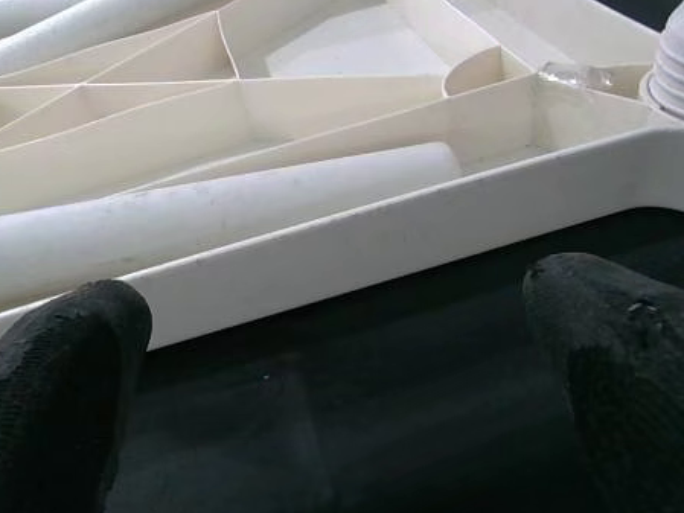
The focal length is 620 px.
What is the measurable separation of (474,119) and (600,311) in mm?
149

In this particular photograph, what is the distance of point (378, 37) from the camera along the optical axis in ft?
1.10

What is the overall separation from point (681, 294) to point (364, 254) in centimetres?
11.0

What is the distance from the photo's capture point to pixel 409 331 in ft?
0.61

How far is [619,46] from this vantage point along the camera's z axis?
0.768ft

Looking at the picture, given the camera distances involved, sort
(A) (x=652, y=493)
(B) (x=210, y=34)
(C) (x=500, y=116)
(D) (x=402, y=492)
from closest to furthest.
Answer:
(A) (x=652, y=493)
(D) (x=402, y=492)
(C) (x=500, y=116)
(B) (x=210, y=34)

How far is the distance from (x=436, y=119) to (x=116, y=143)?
0.414ft

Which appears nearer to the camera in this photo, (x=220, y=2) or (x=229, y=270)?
(x=229, y=270)

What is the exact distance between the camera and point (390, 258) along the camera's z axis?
0.18m

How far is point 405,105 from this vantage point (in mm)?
231

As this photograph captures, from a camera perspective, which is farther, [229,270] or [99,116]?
[99,116]

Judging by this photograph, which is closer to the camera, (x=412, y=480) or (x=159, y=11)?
(x=412, y=480)

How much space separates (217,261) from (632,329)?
11.6cm

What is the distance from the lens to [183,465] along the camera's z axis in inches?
6.65

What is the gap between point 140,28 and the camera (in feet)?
1.12

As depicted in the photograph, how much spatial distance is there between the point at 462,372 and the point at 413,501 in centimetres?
3.8

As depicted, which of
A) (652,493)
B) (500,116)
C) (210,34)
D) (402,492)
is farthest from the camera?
(210,34)

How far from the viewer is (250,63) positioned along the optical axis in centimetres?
33.6

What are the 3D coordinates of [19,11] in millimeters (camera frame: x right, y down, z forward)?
(-205, -156, 371)

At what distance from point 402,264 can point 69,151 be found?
0.14 m

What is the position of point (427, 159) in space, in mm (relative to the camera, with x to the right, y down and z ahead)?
(27, -31, 199)

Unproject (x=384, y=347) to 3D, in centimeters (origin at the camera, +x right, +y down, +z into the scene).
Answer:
(1.2, 2.7, 18.3)

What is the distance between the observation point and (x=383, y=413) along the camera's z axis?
17.1 cm
